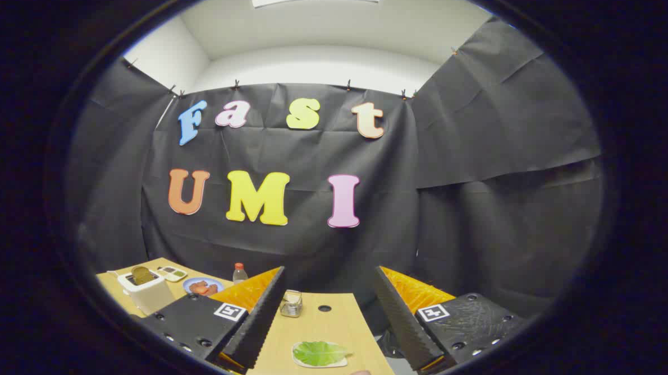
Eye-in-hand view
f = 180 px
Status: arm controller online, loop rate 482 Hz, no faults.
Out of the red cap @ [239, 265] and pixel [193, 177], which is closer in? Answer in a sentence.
Between the red cap @ [239, 265] and pixel [193, 177], the lens is nearest to the red cap @ [239, 265].
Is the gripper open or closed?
It's open.
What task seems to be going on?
The gripper seems to be handling food-related items on a wooden table, perhaps making a simple meal.
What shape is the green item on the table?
It is flat and leaf-shaped.
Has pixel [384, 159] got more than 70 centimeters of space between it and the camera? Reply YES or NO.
YES
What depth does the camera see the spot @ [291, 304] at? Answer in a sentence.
Looking through the camera, the spot @ [291, 304] is about 52.3 centimeters away.
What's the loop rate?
482 Hz
